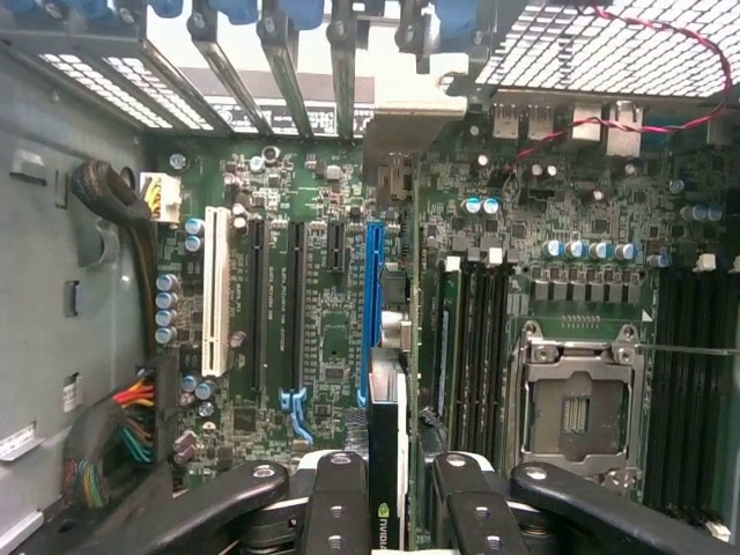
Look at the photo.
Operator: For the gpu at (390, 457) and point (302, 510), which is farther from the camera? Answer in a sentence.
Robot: Looking at the gpu at (390, 457) and point (302, 510), the one further back is the gpu at (390, 457).
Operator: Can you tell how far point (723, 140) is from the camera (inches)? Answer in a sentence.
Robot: The depth of point (723, 140) is 8.9 in.
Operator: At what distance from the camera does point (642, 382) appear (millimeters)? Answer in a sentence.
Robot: Point (642, 382) sits 253 mm from the camera.
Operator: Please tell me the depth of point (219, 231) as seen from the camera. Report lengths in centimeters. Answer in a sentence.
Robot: Measured from the camera, point (219, 231) is 22.9 cm away.
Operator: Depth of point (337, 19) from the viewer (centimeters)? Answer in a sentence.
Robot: The range from the camera to point (337, 19) is 13.0 cm.
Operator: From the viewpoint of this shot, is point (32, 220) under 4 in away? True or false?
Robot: False
